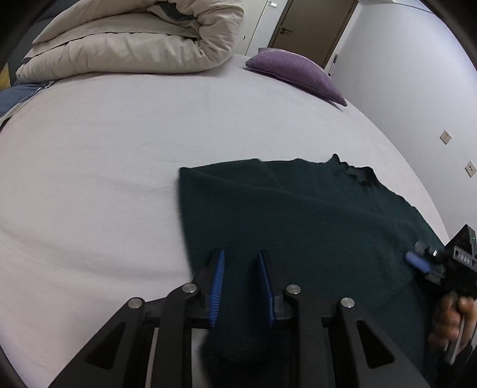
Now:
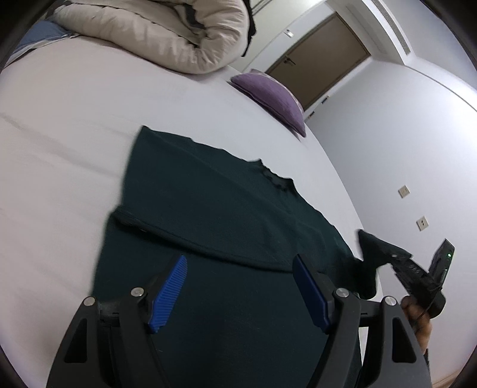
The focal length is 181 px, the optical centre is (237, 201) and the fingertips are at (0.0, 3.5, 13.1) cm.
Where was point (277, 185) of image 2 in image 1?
[362, 182]
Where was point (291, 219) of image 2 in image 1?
[388, 222]
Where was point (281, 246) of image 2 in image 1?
[393, 268]
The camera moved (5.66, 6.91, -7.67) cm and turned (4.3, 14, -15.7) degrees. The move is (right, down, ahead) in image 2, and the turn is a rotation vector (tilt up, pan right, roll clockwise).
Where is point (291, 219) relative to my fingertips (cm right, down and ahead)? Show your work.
In image 1: (388, 222)
Lens distortion: too large to triangulate
Depth by eye ≈ 32.1 cm
Right of the camera = (x - centre x) * depth / focal length = (291 - 237) * 32.1 / 181 = 9.6 cm
Down from the camera = (y - centre y) * depth / focal length = (219 - 201) * 32.1 / 181 = 3.2 cm
From the fingertips = (right, down, depth) - fingertips = (9.6, 3.2, 32.1) - (0.0, 3.5, 13.1) = (9.6, -0.3, 19.0) cm
If I closed now, would that point be between the fingertips? no
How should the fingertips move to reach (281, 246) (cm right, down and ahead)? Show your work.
In image 1: (393, 268)
Lens distortion: too large to triangulate
Depth by eye ≈ 25.8 cm
Right of the camera ≈ 6.5 cm
Down from the camera ≈ 6.7 cm
From the fingertips = (right, down, depth) - fingertips = (6.5, 6.7, 25.8) - (0.0, 3.5, 13.1) = (6.5, 3.2, 12.7) cm
If I closed now, would that point be between the fingertips? no
